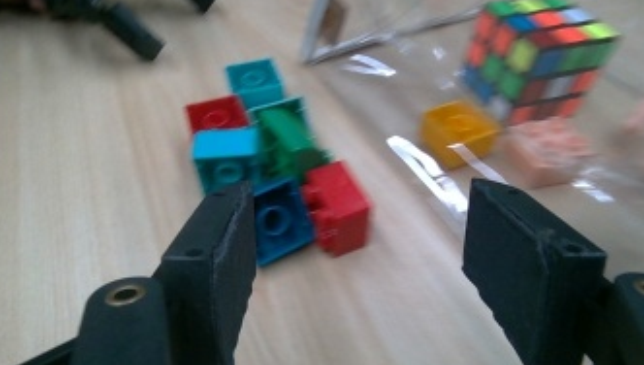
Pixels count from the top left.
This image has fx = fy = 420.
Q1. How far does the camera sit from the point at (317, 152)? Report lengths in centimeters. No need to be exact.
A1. roughly 19 centimetres

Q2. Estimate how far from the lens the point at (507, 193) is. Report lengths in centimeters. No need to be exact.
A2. roughly 9 centimetres

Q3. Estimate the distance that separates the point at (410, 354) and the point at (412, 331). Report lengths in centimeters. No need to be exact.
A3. roughly 1 centimetre

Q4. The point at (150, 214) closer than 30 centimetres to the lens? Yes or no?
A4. yes

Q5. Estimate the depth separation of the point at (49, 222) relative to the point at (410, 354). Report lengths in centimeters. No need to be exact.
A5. roughly 4 centimetres

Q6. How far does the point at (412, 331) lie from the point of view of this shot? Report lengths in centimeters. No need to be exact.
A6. roughly 18 centimetres

